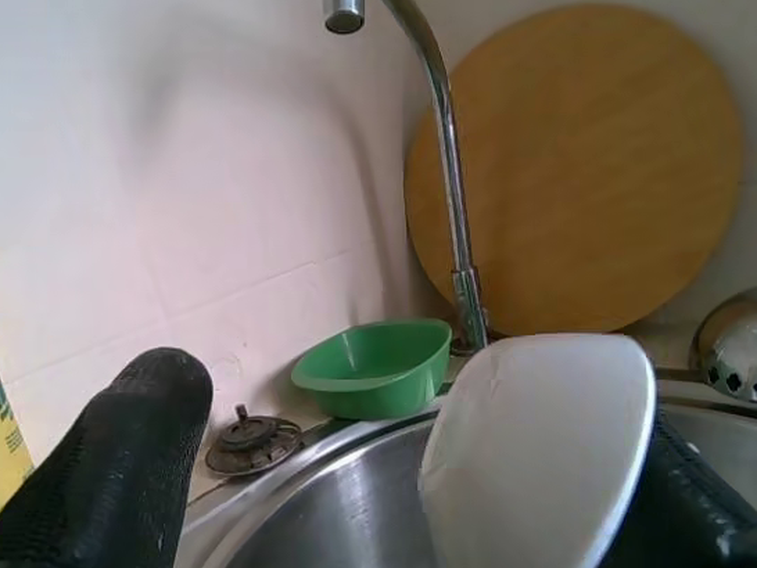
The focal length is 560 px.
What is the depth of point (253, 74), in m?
0.454
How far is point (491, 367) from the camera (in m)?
0.082
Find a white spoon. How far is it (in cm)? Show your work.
Location: (533, 462)
Edge pixels: (426, 452), (624, 511)
Apparent size = sqrt((624 - 426)^2 + (511 - 452)^2) = 207 px
Actual size ≈ 2.7 cm
Distance = focal length * actual size / apparent size = 560 * 2.7 / 207 = 7.3 cm
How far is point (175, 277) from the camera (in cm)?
41.7
